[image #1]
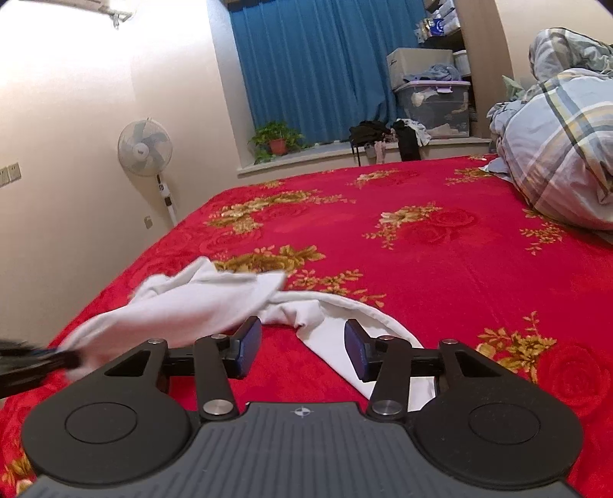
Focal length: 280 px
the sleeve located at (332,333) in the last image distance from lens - 41 centimetres.
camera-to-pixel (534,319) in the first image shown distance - 33 centimetres.
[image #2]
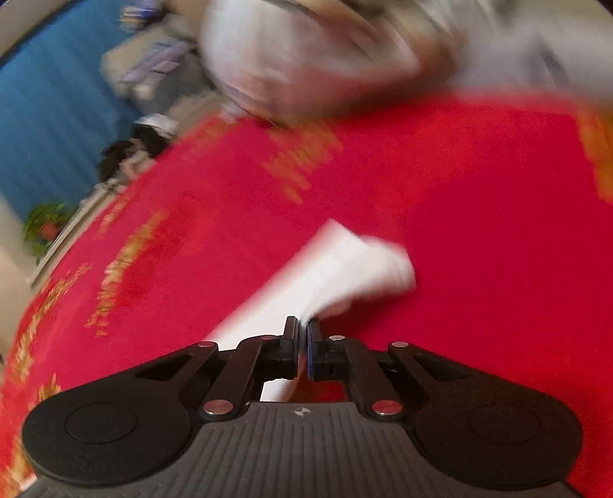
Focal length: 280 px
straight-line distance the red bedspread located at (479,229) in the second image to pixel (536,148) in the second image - 14 centimetres.
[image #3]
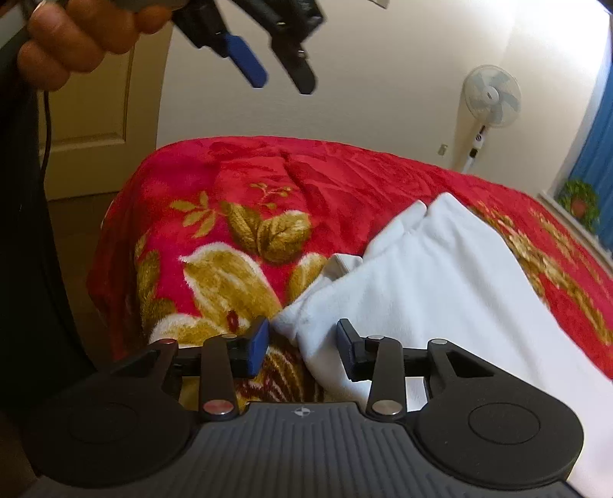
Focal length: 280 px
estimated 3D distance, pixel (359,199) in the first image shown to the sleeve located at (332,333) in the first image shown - 70 centimetres.
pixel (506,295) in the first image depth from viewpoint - 40 centimetres.
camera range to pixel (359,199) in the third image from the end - 101 centimetres.
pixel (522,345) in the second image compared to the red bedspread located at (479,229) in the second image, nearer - Pixel (522,345) in the second image.
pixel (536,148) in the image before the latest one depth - 21 centimetres.
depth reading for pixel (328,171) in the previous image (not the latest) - 36 centimetres.
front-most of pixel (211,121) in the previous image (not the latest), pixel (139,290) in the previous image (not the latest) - Pixel (139,290) in the previous image (not the latest).
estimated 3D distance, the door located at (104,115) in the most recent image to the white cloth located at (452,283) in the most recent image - 109 centimetres.
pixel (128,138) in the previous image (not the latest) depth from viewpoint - 151 centimetres.
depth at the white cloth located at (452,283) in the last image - 21 centimetres.
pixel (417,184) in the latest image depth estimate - 44 centimetres.
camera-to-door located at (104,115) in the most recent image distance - 73 centimetres.
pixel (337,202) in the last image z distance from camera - 29 centimetres.
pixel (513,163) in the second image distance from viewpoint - 22 centimetres.
